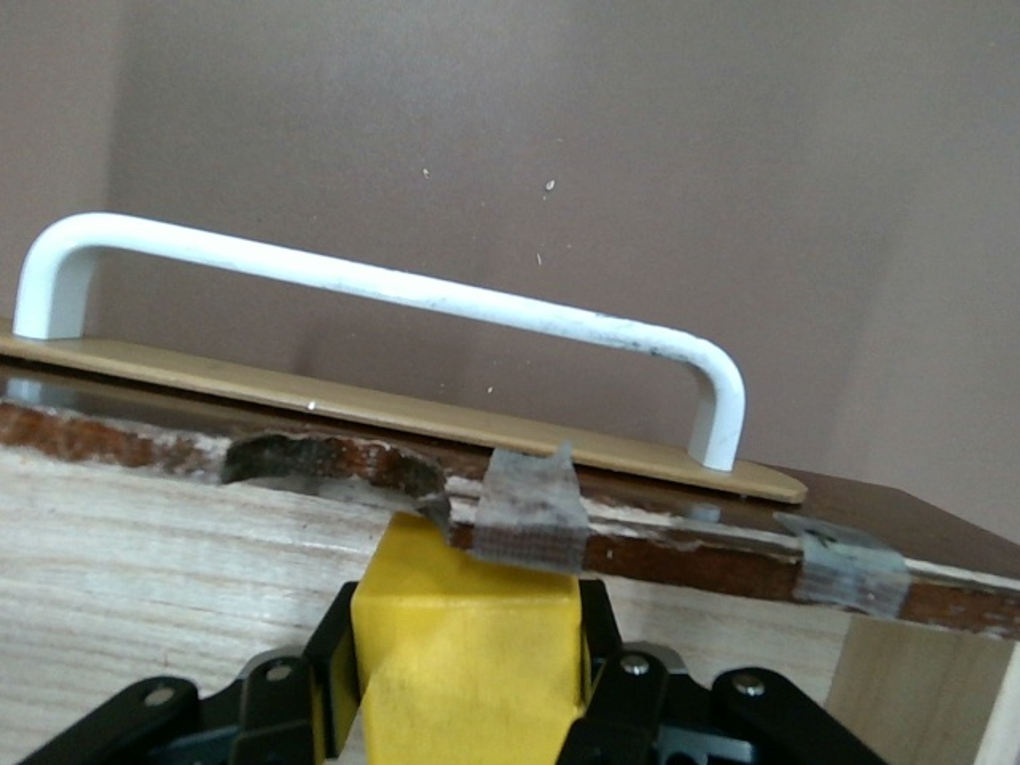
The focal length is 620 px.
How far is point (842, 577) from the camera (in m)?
0.114
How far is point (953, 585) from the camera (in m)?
0.115
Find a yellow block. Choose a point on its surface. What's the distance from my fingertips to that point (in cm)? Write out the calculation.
Where the fingertips would meet: pixel (473, 609), depth ≈ 16.4 cm
Yellow block: pixel (464, 654), depth ≈ 13.2 cm
Ahead = object depth − fingertip depth = 13.2 − 16.4 = -3.2 cm
Right of the fingertips ≈ 0.0 cm
Down from the fingertips ≈ -0.2 cm
Distance = √(ahead² + right² + down²) = √((-3.2)² + 0.0² + (-0.2)²) = 3.2 cm
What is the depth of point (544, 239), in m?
0.279
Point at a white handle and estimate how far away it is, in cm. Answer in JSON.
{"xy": [400, 294], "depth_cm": 13.9}
